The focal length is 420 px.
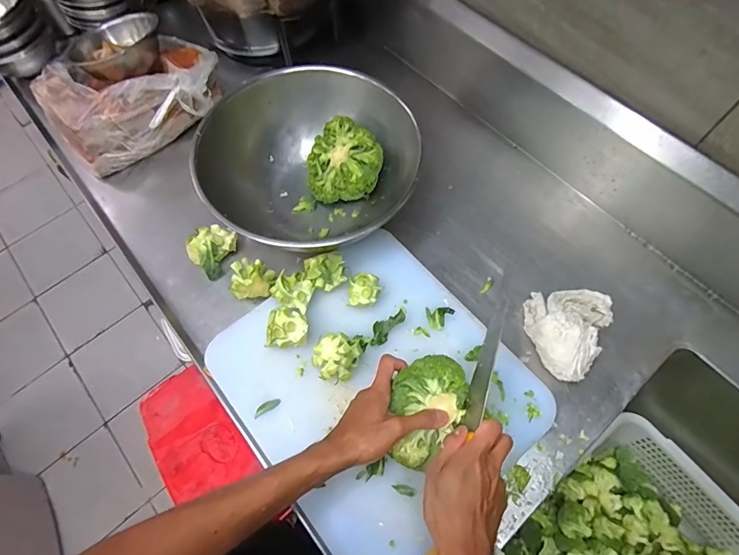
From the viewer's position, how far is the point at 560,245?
704 mm

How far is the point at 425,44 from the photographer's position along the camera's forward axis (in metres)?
0.865

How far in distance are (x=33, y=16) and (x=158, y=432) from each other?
934 mm

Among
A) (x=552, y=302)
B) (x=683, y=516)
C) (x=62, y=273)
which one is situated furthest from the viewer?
(x=62, y=273)

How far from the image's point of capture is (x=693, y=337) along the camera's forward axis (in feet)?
2.036

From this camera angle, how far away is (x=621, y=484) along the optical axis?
31.31 inches

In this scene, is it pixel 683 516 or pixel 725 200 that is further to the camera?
pixel 683 516

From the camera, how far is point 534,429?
1.798 ft

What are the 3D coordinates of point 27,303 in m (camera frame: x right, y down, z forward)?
(-1.317, 0.100, 1.604)

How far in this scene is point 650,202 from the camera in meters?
0.646

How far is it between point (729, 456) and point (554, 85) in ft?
2.397

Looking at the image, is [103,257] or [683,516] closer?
[683,516]

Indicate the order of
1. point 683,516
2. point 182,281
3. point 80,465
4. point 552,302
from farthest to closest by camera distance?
point 80,465 → point 683,516 → point 182,281 → point 552,302

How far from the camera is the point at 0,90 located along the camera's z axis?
2.043 meters

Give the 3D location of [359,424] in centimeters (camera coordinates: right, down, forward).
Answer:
(-1.1, 15.8, 44.7)

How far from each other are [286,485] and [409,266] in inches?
14.27

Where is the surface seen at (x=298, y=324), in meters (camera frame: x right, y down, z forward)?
(-0.097, 0.065, 0.570)

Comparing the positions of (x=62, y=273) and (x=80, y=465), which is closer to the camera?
(x=80, y=465)

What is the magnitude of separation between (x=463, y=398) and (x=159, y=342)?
1.496 m

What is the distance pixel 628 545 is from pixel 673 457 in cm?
18.0

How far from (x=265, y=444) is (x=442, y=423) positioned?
23.6 centimetres

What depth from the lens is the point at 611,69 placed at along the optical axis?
59.3 cm

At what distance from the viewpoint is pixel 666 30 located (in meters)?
0.517
